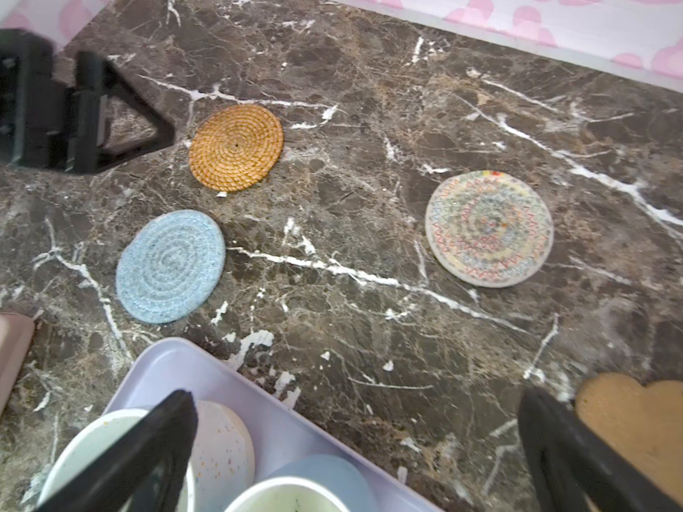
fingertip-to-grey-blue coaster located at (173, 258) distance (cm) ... 29.0
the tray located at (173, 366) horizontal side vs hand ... left
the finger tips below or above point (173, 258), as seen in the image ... below
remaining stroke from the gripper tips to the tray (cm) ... 14.3
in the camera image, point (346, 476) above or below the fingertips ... below
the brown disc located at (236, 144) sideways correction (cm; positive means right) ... -12.6
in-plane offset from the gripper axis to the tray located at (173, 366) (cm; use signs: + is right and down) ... (-15.2, 15.0)
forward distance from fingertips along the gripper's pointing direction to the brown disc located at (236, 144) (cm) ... 30.4
